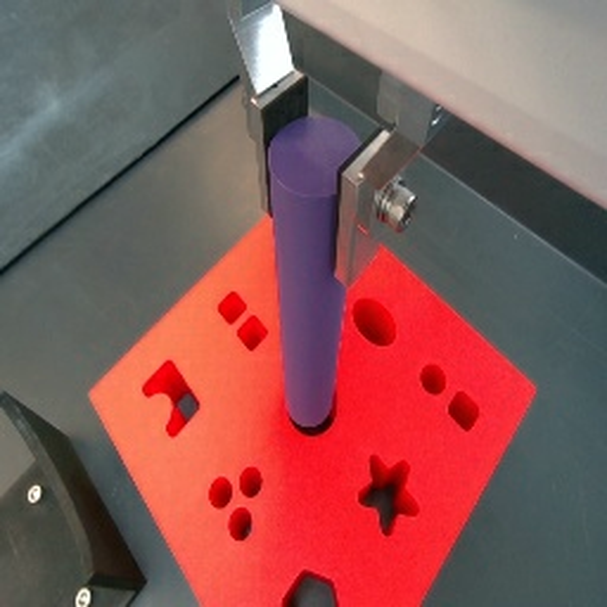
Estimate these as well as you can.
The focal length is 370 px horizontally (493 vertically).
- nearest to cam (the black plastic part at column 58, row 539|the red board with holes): red board with holes
